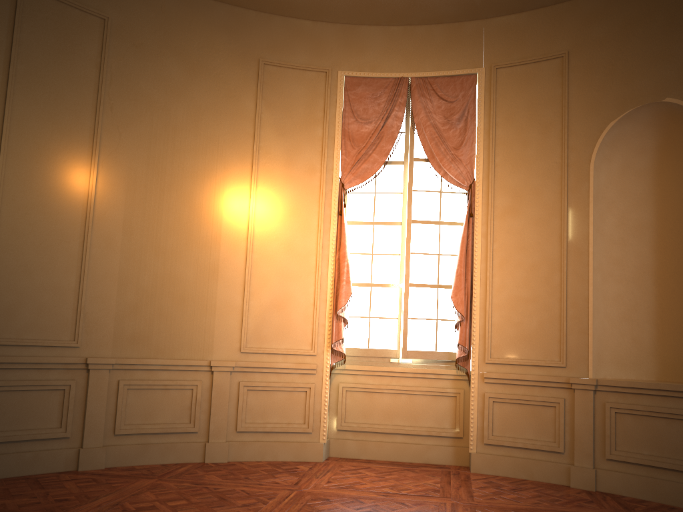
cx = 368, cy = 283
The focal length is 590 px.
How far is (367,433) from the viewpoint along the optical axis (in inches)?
224

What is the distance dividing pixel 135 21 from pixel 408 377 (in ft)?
13.3

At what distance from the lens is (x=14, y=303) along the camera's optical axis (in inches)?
175

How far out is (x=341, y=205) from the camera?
569cm

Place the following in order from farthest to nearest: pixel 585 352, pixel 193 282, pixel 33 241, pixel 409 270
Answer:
pixel 409 270 → pixel 193 282 → pixel 585 352 → pixel 33 241

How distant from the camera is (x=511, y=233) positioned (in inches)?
212

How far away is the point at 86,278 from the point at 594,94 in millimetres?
4556

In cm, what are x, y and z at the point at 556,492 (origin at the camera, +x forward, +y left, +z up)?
(463, -147, -164)

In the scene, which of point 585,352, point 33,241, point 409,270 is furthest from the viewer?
point 409,270

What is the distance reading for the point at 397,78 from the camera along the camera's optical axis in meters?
5.85

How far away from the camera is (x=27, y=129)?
15.0 feet

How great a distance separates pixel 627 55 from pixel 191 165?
12.8 feet

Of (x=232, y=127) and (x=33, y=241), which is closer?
(x=33, y=241)

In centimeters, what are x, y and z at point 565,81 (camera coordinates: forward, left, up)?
(527, -176, 180)

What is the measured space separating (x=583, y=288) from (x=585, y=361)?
610 millimetres

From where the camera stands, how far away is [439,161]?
5.63 m

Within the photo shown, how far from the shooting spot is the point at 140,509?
3.69m

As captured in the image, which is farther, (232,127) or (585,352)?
(232,127)

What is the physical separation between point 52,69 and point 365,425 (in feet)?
13.4

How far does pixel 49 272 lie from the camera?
464cm

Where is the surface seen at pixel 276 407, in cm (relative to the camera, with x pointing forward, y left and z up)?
(545, 85, -115)

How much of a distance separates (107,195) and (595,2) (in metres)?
4.55

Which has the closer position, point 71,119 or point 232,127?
point 71,119
